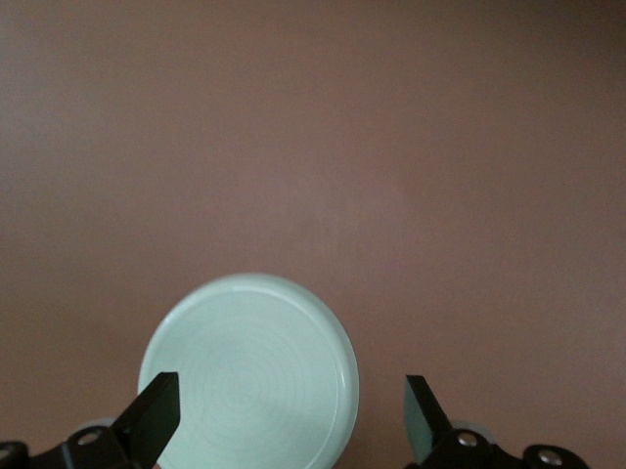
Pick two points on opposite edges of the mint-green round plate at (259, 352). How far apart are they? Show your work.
True size ≈ 17.8 cm
Opposite edges: (141, 371), (357, 371)
Size in pixels = 357 − 141 = 216 px
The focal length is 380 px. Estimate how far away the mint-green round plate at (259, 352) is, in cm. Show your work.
Distance from the camera = focal length × true size / size in pixels = 380 × 17.8 / 216 = 31.3 cm
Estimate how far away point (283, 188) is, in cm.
34.3
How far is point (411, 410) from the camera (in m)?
0.14
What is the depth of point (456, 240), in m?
0.32
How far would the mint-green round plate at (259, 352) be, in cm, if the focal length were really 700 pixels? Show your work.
Distance from the camera = focal length × true size / size in pixels = 700 × 17.8 / 216 = 57.7 cm
